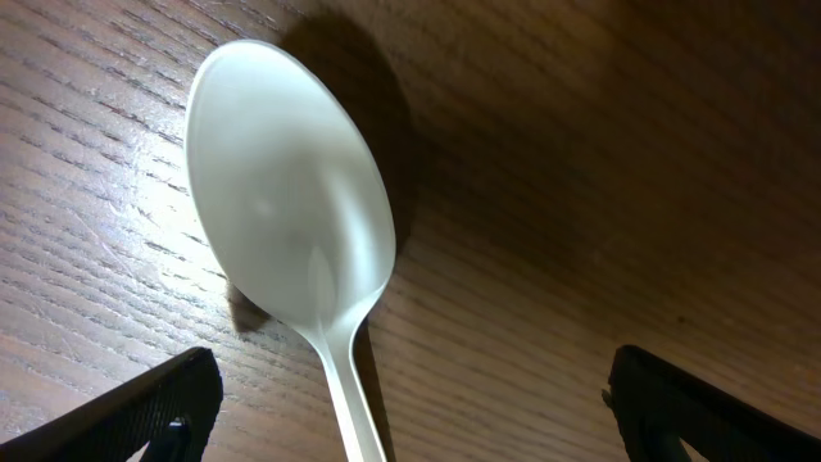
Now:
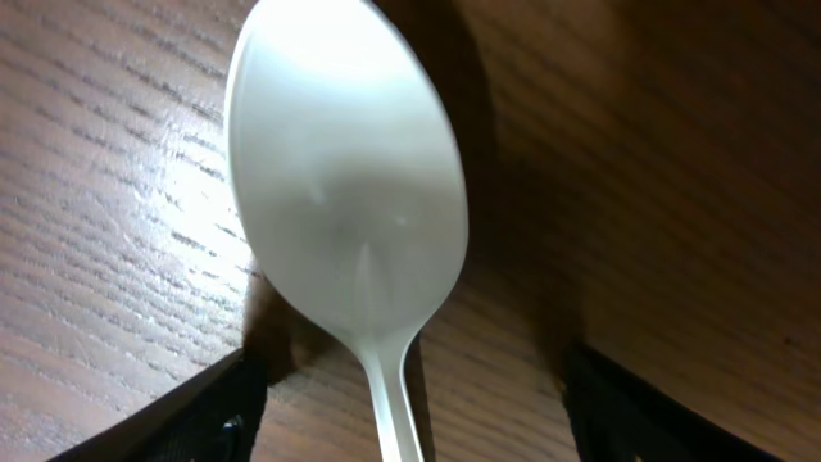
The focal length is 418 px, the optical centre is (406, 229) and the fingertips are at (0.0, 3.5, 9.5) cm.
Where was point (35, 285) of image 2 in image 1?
[23, 290]
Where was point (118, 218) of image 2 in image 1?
[97, 230]
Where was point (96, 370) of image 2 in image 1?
[81, 364]
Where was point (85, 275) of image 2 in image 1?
[68, 280]
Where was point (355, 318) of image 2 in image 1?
[307, 310]
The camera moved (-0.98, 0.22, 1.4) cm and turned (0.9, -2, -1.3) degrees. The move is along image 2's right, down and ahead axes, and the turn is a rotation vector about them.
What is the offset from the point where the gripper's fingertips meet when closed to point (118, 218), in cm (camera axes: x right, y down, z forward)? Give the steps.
Match in image 1: (97, 230)
Lens distortion: small
Corrected for the turn = (97, 230) rotated by (-0.9, 2, 1.3) degrees = (119, 230)
Parallax in y = 230 - 218 = 12 px
Pixels from centre = 230 - 229 = 1 px
Depth = (focal length × move down - pixels from centre × move ahead) / parallax = (418 × 0.22 - 1 × 1.4) / 12 = (91.96 - 1.4) / 12 = 90.56 / 12 = 7.5 cm
Right of the camera = (x - centre x) × depth / focal length = (118 - 406) × 7.5 / 418 = -5.2 cm
Down from the camera = (y - centre y) × depth / focal length = (218 - 229) × 7.5 / 418 = -0.2 cm
Offset = (right, down, depth) - fingertips = (-5.2, -0.2, 7.5) - (0.0, 3.5, 9.5) = (-5.2, -3.7, -2.0) cm
Between the fingers? no
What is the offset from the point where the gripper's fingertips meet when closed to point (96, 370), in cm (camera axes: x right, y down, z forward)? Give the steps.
Match in image 1: (81, 364)
Lens distortion: small
Corrected for the turn = (81, 364) rotated by (-0.9, 2, 1.3) degrees = (99, 361)
Parallax in y = 361 - 370 = -9 px, too small to triangulate
Depth ≈ 9.8 cm
Right of the camera ≈ -7.4 cm
Down from the camera ≈ 3.4 cm
Offset = (right, down, depth) - fingertips = (-7.4, 3.4, 9.8) - (0.0, 3.5, 9.5) = (-7.4, -0.1, 0.3) cm
Between the fingers? no
